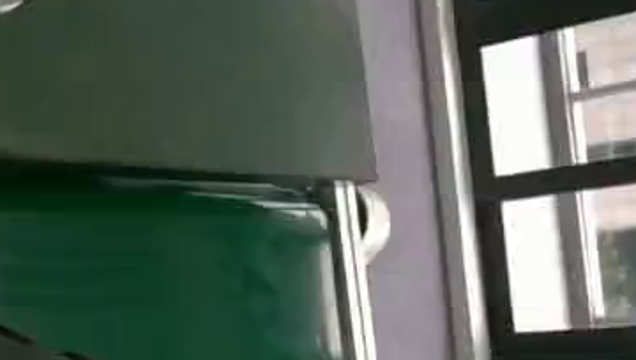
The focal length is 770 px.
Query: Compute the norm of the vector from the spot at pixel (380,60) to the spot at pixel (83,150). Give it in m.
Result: Straight line: 1.76 m.
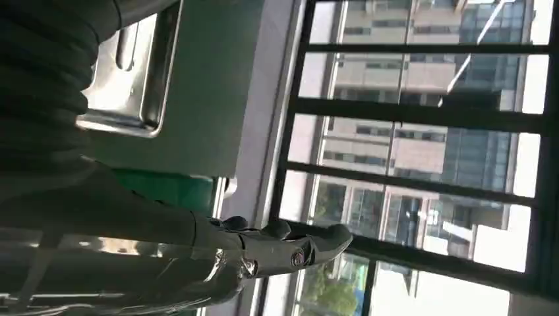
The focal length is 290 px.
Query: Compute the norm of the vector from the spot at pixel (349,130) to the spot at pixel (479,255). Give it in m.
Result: Straight line: 1.35 m.
